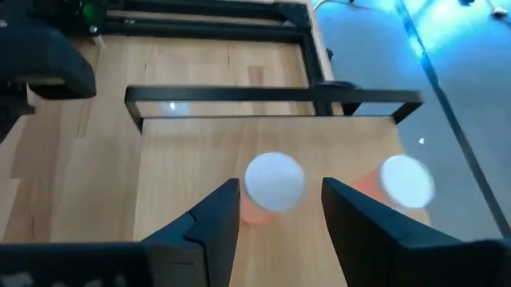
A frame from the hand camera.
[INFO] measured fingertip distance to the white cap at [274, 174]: 0.8 cm
